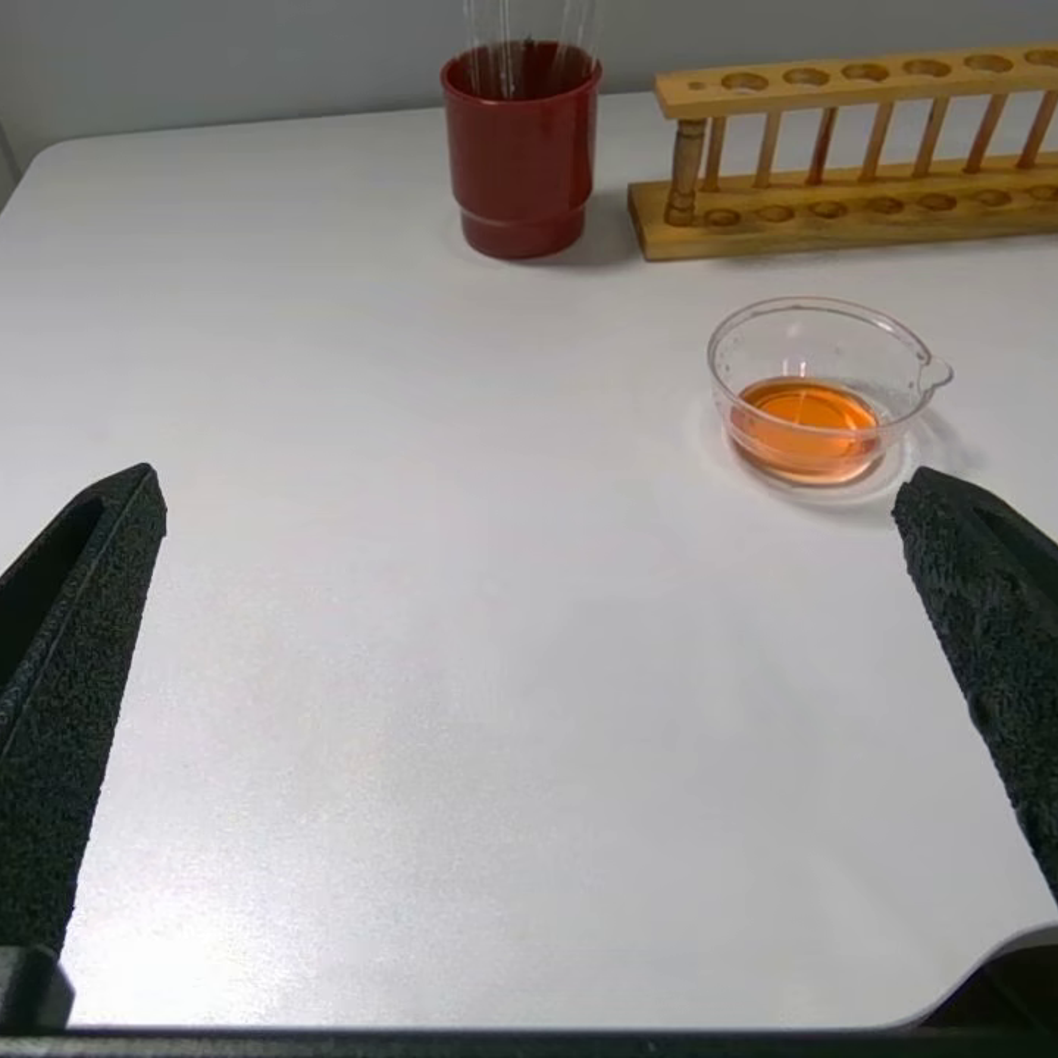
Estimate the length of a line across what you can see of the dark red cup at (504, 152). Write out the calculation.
True size ≈ 7.3 cm
Edge pixels: (450, 158), (592, 143)
Size in pixels = √((592 - 450)² + (158 - 143)²) = 143 px
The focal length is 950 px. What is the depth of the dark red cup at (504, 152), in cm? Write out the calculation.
Distance = focal length × true size / size in pixels = 950 × 7.3 / 143 = 48.5 cm
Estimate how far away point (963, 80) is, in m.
0.439
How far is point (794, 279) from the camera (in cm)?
48.2
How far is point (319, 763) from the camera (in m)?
0.314
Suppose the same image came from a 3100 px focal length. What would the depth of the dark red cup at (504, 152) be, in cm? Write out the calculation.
Distance = focal length × true size / size in pixels = 3100 × 7.3 / 143 = 158.3 cm
